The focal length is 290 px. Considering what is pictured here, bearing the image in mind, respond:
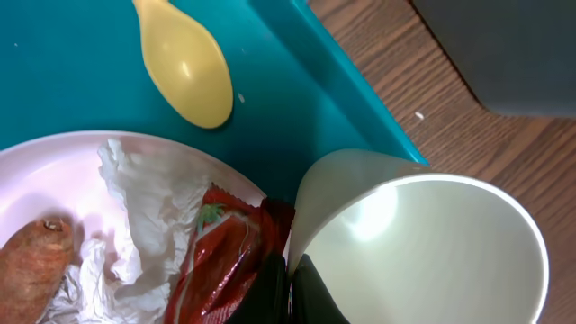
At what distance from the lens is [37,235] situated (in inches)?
5.13

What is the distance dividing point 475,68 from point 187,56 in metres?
0.135

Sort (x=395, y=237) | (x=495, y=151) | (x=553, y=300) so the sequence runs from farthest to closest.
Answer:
1. (x=553, y=300)
2. (x=495, y=151)
3. (x=395, y=237)

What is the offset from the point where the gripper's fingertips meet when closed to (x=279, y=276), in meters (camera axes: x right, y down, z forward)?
(-0.001, -0.004, -0.020)

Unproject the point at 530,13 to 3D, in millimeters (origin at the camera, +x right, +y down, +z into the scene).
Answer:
(84, -52, 100)

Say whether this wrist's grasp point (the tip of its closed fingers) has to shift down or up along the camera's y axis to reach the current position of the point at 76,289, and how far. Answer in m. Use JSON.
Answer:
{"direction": "down", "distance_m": 0.030}

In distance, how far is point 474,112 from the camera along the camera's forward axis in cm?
16.1

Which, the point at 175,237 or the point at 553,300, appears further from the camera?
the point at 553,300

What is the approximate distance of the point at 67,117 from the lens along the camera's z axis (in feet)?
0.448

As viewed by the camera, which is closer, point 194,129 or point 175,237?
point 175,237

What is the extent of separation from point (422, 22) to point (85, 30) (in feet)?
0.518

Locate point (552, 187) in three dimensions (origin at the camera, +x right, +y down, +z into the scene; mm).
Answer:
(164, 16, 180)

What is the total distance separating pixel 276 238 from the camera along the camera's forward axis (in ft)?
0.354

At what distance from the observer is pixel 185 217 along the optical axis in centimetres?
12.3

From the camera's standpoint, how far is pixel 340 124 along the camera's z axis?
0.503ft

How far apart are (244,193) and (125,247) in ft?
0.231

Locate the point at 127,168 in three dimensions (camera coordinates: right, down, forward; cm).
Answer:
(-6.7, 0.2, 12.1)

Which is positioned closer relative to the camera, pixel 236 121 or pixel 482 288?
pixel 482 288

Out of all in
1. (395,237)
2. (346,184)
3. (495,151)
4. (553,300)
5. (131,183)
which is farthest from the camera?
(553,300)

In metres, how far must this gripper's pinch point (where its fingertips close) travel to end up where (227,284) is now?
0.028

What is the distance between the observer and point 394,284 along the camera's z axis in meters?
0.131

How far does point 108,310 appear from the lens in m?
0.138

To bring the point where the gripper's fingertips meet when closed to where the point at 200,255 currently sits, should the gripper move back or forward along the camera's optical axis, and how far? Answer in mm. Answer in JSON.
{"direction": "forward", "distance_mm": 22}

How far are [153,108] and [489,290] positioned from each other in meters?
0.159

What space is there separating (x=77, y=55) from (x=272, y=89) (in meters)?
0.089

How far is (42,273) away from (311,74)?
0.505 feet

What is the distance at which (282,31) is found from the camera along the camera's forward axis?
136mm
